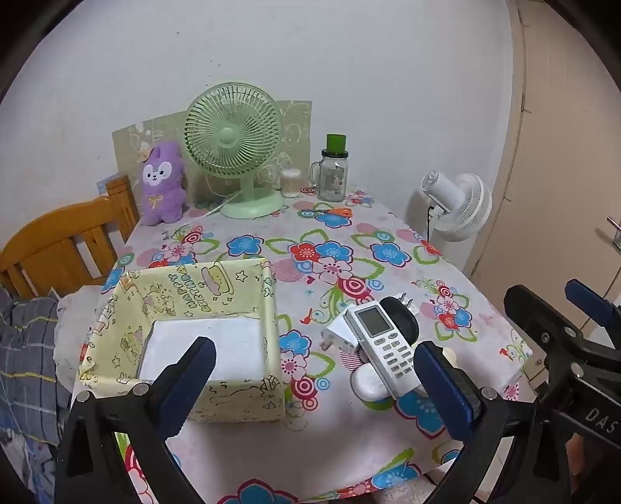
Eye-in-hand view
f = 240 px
what's the real distance the table at (330, 434) to the purple plush at (161, 183)
Options: 869 mm | 620 mm
620 mm
how far the green lid at (335, 143) from the white oval case at (369, 384)
Options: 545 mm | 1149 mm
545 mm
Which has the larger distance to the camera, the yellow patterned box at (233, 287) or the point at (476, 176)?
Options: the yellow patterned box at (233, 287) | the point at (476, 176)
the point at (476, 176)
Tell me if the white remote control at (386, 343) is farther away than the green desk fan at (235, 154).
Options: Yes | No
No
Distance of the point at (390, 437) from the lens?
Options: 195 mm | 342 mm
195 mm
Depth of the purple plush at (161, 183) from the viewer?
Options: 333 mm | 159 mm | 230 mm | 482 mm
482 mm
Can you tell how far the white oval case at (369, 384) is from the camera?
Options: 228 mm | 111 mm
228 mm
Give the depth of the green lid at (335, 143) relative to the camera.
Options: 1844 mm | 296 mm | 544 mm | 1002 mm
544 mm
